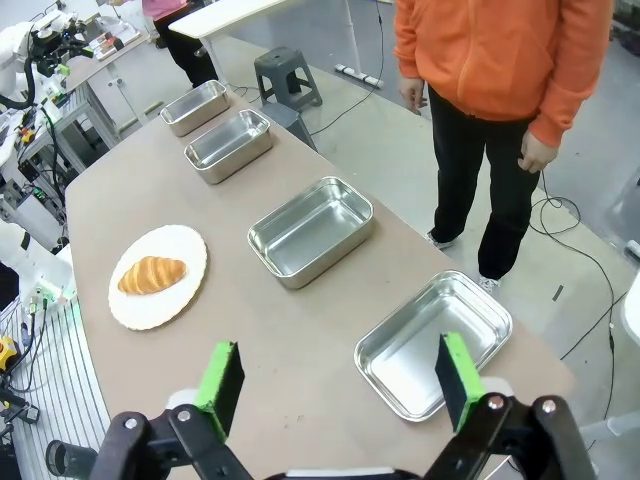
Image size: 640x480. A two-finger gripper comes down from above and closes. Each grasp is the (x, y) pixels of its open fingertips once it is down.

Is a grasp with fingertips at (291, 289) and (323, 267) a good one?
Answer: No

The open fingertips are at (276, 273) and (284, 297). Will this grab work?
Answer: No

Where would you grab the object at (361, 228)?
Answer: [[333, 241], [366, 254]]

